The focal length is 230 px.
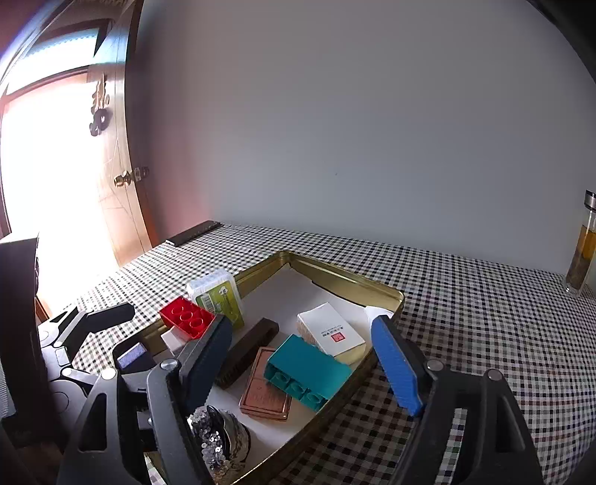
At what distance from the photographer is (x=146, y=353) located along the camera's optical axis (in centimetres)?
18.1

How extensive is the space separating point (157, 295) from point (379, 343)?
0.383m

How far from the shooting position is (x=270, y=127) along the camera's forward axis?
0.474 m

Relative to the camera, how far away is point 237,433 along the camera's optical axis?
0.410ft

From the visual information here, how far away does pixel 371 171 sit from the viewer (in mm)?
418

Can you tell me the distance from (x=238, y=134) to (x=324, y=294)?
0.471 meters

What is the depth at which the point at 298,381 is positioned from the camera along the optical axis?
155 millimetres

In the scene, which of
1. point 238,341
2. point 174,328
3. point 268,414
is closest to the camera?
point 268,414

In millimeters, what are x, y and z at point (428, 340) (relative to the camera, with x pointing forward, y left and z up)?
(229, -152, -99)

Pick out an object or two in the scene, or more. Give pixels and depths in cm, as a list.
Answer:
- white box [331, 334]: 21.6 cm
- copper tin [264, 392]: 17.4 cm
- teal brick [308, 369]: 16.5 cm
- brown bar [250, 350]: 21.8 cm

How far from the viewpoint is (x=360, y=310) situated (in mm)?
280

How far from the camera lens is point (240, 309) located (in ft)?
0.820

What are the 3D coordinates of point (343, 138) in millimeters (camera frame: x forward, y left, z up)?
(413, -87, 238)

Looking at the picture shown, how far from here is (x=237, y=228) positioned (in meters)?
0.602

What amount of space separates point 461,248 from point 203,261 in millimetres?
537

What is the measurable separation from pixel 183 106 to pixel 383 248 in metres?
0.745

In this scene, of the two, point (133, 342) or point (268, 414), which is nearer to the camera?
point (268, 414)

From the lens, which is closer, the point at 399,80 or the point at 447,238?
the point at 399,80
